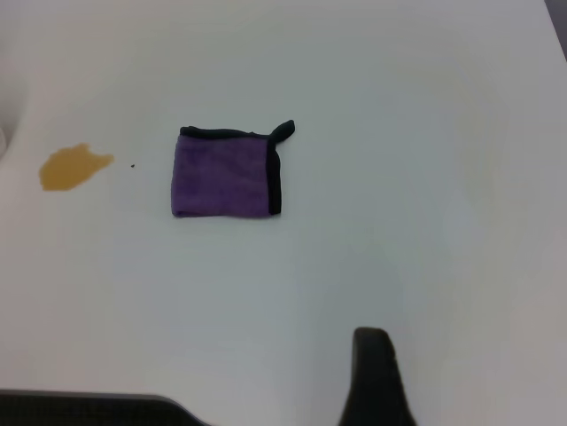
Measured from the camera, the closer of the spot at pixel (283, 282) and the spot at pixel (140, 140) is the spot at pixel (283, 282).
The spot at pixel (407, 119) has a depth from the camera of 0.63 meters.
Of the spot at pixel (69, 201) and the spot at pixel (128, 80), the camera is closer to the spot at pixel (69, 201).
